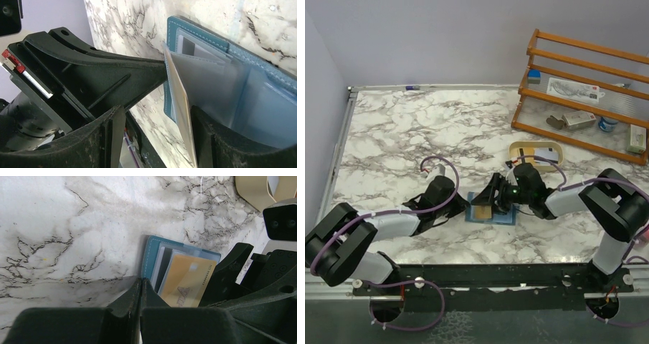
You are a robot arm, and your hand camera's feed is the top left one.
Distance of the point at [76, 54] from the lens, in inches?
6.8 inches
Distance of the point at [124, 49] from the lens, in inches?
12.2 inches
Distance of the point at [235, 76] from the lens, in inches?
4.1 inches
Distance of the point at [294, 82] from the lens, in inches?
3.0 inches
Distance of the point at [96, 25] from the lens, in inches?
18.3 inches
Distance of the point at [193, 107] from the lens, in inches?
5.2 inches
